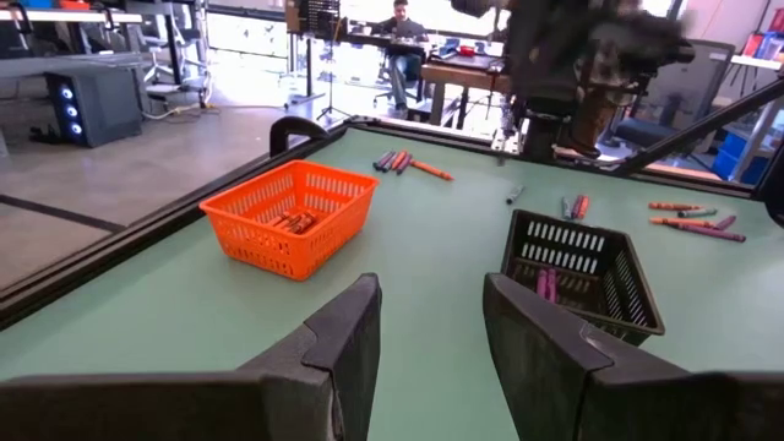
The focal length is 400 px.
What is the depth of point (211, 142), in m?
2.543
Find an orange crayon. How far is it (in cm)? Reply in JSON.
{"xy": [418, 164], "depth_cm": 65.2}
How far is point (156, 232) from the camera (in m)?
0.394
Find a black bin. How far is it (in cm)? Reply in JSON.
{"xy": [589, 252], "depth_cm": 40.6}
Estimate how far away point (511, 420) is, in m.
0.266
